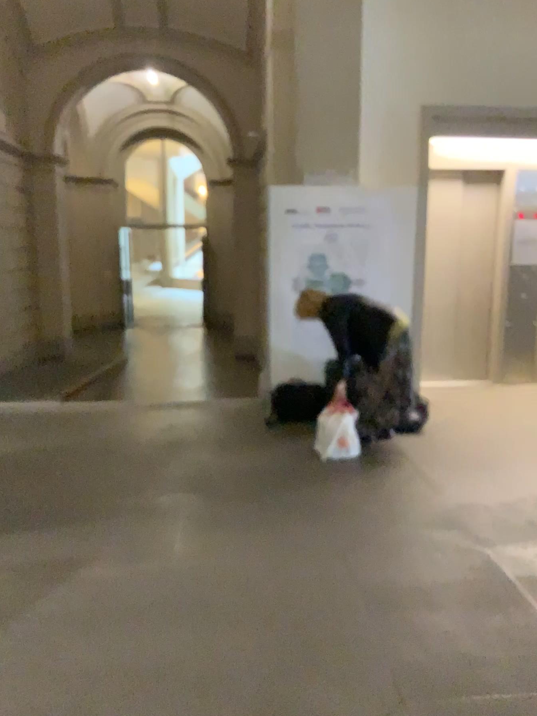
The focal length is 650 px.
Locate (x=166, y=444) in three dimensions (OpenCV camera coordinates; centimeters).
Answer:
(-75, 64, 479)

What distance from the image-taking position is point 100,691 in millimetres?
2214

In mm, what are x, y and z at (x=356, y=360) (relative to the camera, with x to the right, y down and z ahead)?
(638, 20, 4720)

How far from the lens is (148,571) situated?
299 centimetres

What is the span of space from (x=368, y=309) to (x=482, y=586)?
2277mm

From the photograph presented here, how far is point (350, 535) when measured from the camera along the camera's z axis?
11.0 ft

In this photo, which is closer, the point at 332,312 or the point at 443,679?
the point at 443,679

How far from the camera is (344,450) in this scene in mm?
4496

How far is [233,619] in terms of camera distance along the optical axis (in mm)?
2618

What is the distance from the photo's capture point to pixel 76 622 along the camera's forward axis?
2.60 meters

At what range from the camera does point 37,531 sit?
11.1 feet

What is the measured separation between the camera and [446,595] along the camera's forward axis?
278cm

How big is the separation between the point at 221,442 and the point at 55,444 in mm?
1202

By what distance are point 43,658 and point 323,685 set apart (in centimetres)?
102

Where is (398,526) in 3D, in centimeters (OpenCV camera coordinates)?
(69, 89, 345)

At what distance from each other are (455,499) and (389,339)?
4.23ft

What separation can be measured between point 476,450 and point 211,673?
2.94m

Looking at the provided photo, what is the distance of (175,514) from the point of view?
142 inches

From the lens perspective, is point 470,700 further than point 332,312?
No

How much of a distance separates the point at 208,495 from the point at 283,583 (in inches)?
43.0
